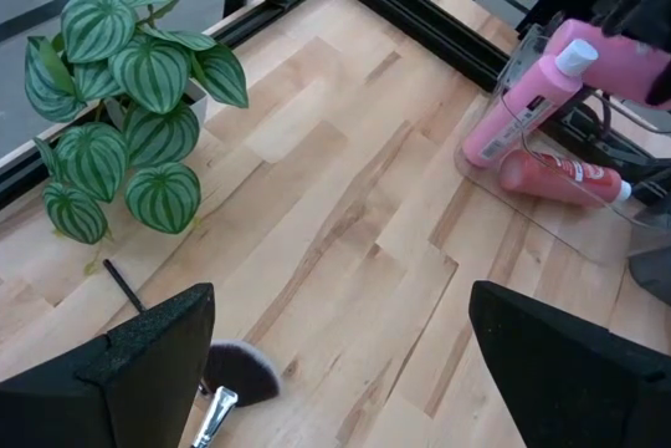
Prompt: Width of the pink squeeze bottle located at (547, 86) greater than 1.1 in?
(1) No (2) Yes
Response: 2

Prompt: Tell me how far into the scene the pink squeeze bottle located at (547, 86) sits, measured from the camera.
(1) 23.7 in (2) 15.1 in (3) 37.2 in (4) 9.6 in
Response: 2

